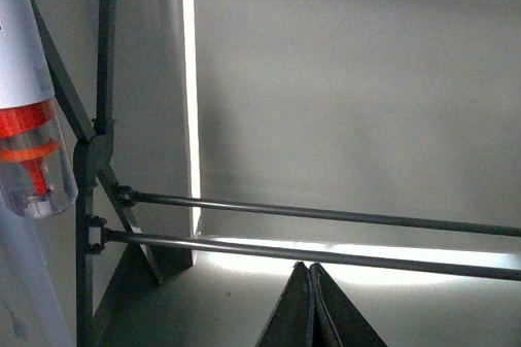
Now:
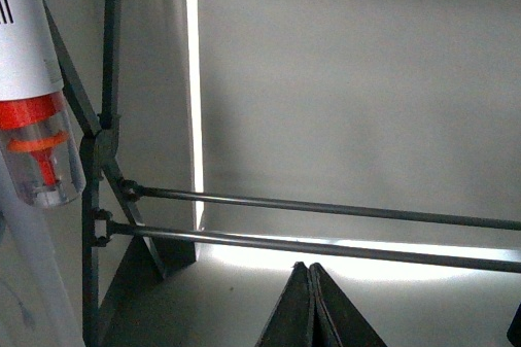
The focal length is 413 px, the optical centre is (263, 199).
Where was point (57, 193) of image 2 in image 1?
[48, 203]
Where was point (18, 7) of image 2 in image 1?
[5, 13]
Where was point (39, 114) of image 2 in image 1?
[29, 123]
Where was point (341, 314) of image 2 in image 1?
on the gripper
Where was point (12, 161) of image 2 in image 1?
[1, 171]
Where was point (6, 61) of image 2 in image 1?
out of view
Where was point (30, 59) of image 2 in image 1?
[19, 66]
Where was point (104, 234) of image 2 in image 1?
[98, 241]
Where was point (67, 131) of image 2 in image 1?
[59, 140]
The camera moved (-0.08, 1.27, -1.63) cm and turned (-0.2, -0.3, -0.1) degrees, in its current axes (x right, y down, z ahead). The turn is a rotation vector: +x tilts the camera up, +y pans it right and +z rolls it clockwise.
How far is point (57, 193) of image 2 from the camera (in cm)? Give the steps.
Same point in image 1: (48, 203)
Lens distortion: small
Corrected for the turn = (48, 203) rotated by (0.2, 0.3, 0.1) degrees = (51, 201)
Disparity in y = 201 - 193 = 8 px, too small to triangulate
Depth by eye ≈ 61.2 cm
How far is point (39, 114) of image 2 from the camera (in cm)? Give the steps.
Same point in image 1: (29, 123)
Lens distortion: small
Corrected for the turn = (29, 123) rotated by (0.2, 0.3, 0.1) degrees = (32, 121)
Disparity in x = 32 - 39 = -7 px, too small to triangulate
Depth by eye ≈ 54.7 cm
